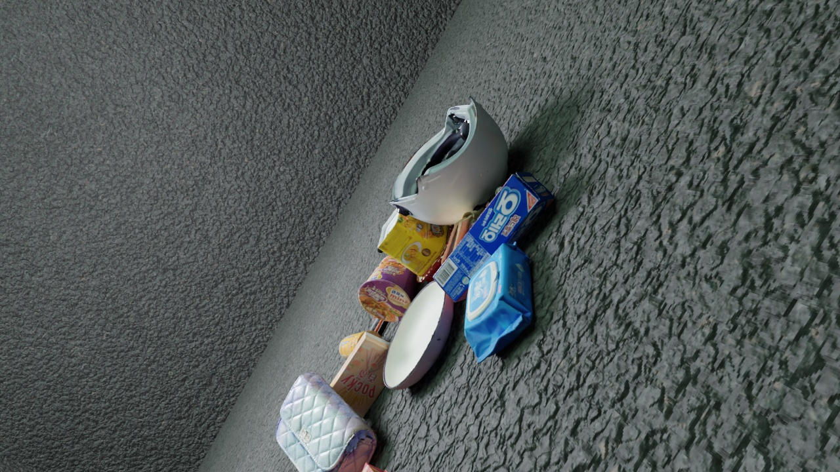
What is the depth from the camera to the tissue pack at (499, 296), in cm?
77.2
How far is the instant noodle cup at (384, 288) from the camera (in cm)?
120.1
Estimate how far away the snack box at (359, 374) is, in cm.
108.6
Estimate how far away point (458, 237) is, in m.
0.958
